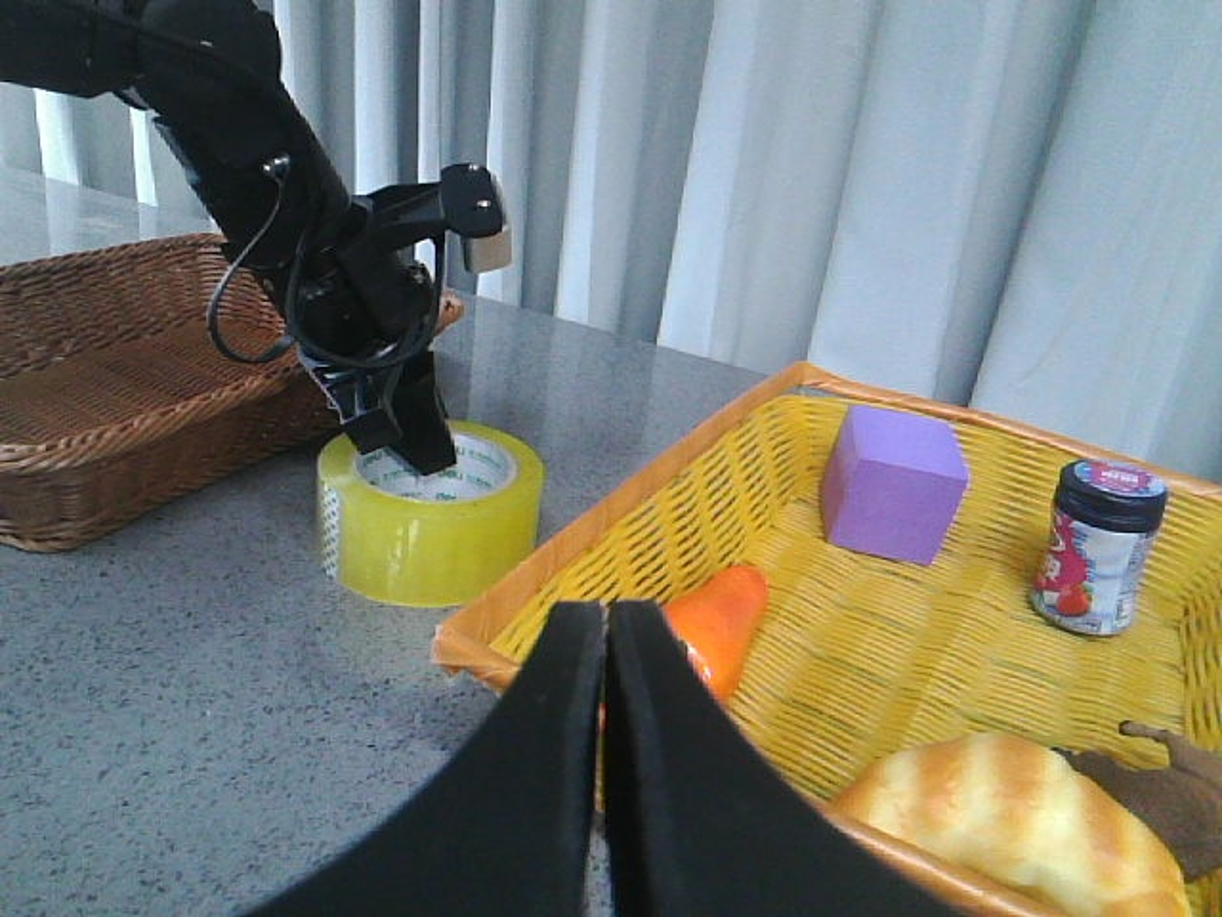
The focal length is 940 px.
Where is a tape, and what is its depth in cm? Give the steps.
Location: (430, 514)
Edges: (317, 520), (539, 510)
Apparent size = √((539 - 317)² + (520 - 510)²) = 222 px
True size ≈ 10.6 cm
Distance = focal length × true size / apparent size = 940 × 10.6 / 222 = 44.9 cm
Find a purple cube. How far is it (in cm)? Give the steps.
Location: (890, 482)
Edges: (879, 557), (910, 416)
Apparent size = √((910 - 879)² + (557 - 416)²) = 144 px
True size ≈ 8.2 cm
Distance = focal length × true size / apparent size = 940 × 8.2 / 144 = 53.5 cm
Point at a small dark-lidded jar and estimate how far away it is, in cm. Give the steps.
Location: (1096, 545)
Edges: (1077, 632), (1118, 465)
Apparent size = √((1118 - 1077)² + (632 - 465)²) = 172 px
True size ≈ 8.5 cm
Distance = focal length × true size / apparent size = 940 × 8.5 / 172 = 46.5 cm
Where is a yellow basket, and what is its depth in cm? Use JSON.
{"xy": [573, 574], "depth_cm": 36.1}
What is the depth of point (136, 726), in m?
0.353
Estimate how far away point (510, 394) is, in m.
0.677
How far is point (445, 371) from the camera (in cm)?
69.8
